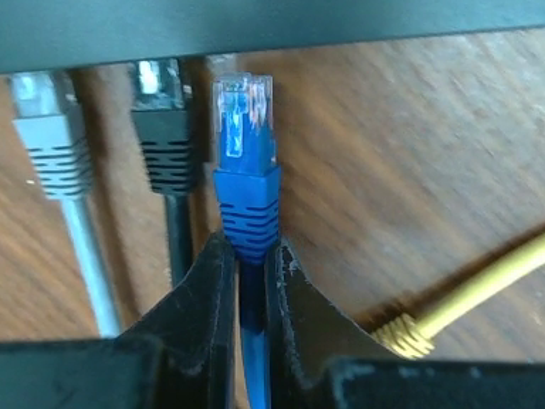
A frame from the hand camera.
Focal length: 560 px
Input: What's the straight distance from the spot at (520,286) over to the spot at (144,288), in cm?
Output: 10 cm
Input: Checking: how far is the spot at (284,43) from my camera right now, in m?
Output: 0.10 m
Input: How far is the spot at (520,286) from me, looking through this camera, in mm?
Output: 151 mm
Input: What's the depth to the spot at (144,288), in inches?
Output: 6 in
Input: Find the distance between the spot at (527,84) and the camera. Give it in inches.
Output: 5 in
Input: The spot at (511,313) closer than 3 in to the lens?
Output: no
